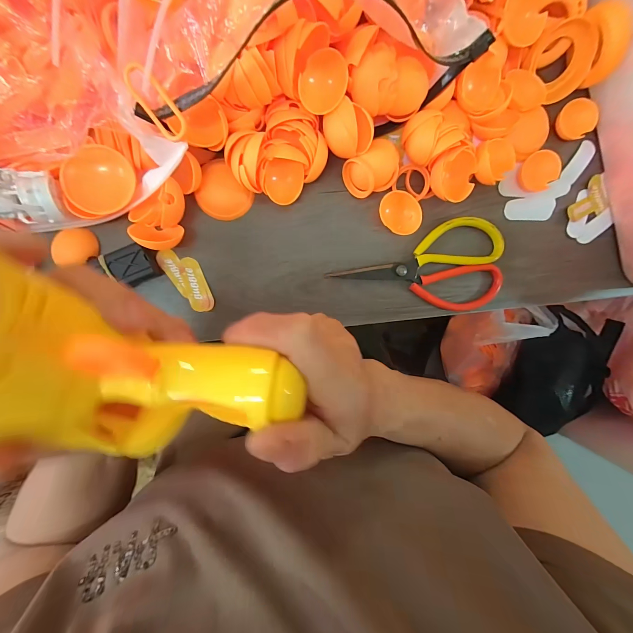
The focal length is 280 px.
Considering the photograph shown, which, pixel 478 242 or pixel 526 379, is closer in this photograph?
pixel 478 242

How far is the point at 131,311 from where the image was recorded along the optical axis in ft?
0.384

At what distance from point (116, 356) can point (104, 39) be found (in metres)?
0.254

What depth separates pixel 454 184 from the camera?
10.42 inches

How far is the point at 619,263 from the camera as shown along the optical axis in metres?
0.303

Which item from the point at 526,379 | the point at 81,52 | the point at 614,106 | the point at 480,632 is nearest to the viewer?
the point at 480,632

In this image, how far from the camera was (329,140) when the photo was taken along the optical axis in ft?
0.787

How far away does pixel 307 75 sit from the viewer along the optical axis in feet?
0.706

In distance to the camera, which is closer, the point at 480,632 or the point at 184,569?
the point at 480,632

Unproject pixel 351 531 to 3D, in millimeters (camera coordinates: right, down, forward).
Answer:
(19, 119, 154)

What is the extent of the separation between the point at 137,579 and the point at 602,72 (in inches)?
20.38

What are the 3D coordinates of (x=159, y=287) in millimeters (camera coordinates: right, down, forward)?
(-149, -28, 264)

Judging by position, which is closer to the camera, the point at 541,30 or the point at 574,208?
the point at 541,30

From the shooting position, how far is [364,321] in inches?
11.40

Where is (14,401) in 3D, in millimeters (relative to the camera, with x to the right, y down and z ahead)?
(-91, 26, 84)

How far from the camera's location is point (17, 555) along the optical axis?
201 mm

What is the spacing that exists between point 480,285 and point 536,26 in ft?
0.722

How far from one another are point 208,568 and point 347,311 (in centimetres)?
21.4

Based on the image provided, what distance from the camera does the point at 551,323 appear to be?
1.474ft

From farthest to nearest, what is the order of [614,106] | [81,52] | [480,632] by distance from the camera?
[614,106]
[81,52]
[480,632]

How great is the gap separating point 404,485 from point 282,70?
29.6 cm

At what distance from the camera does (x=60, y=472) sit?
7.69 inches

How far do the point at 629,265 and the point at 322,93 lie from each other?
1.167ft
